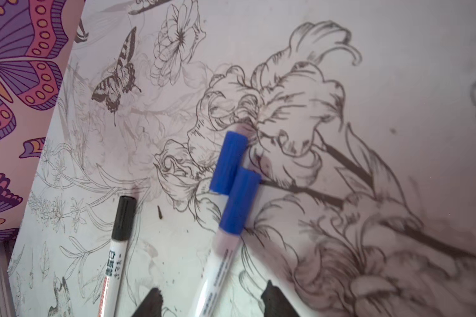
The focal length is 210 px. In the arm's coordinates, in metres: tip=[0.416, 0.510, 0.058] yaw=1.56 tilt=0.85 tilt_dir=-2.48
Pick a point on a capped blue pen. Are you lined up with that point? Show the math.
Capped blue pen: pixel (221, 257)
Where the gripper would land, going straight down: (245, 280)
Error right in the image ≈ -0.007 m
Error up in the image ≈ 0.014 m
Image right, in the arm's axes = (cos(yaw), sin(yaw)) = (cos(1.56), sin(1.56)) = (0.011, 1.000)
Image up, in the arm's axes = (-sin(yaw), cos(yaw)) = (-1.000, 0.011)
Move = error right * image right + error up * image up = -0.007 * (0.011, 1.000) + 0.014 * (-1.000, 0.011) = (-0.014, -0.007) m
New position = tip + move = (0.416, 0.510) + (-0.014, -0.007) = (0.402, 0.503) m
Distance to move = sqrt((-0.014)^2 + (-0.007)^2) = 0.016 m
Lined up (within 0.02 m)? 0.016 < 0.02, so yes
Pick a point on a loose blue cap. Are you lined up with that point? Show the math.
Loose blue cap: pixel (230, 161)
Where the gripper would land, going straight down: (245, 280)
Error right in the image ≈ 0.000 m
Error up in the image ≈ 0.064 m
Image right, in the arm's axes = (cos(yaw), sin(yaw)) = (cos(1.56), sin(1.56)) = (0.011, 1.000)
Image up, in the arm's axes = (-sin(yaw), cos(yaw)) = (-1.000, 0.011)
Move = error right * image right + error up * image up = 0.000 * (0.011, 1.000) + 0.064 * (-1.000, 0.011) = (-0.064, 0.001) m
New position = tip + move = (0.416, 0.510) + (-0.064, 0.001) = (0.352, 0.511) m
Distance to move = sqrt((-0.064)^2 + 0.001^2) = 0.064 m
Lined up (within 0.02 m)? 0.064 >= 0.02, so no
